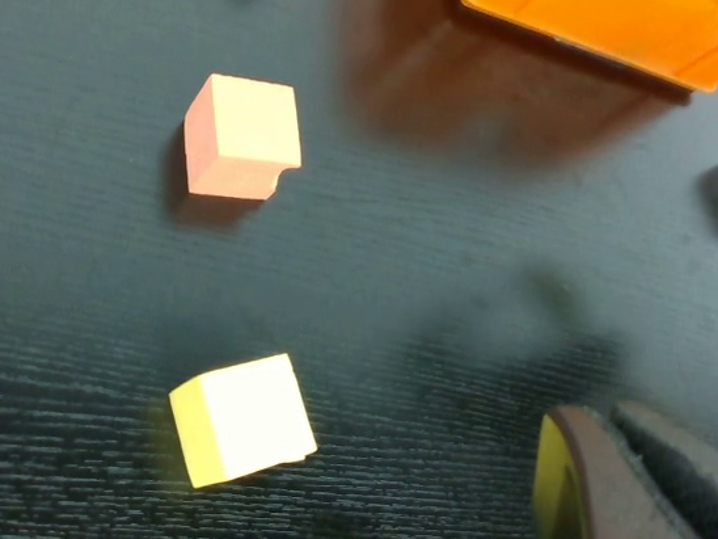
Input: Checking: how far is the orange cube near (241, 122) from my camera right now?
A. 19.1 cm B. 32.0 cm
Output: B.
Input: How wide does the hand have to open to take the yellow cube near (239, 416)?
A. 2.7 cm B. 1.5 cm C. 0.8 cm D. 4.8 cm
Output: D.
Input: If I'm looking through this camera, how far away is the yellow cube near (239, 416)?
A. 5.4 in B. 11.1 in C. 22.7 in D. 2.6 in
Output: B.
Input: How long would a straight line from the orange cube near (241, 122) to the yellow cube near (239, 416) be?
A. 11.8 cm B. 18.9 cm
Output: A.
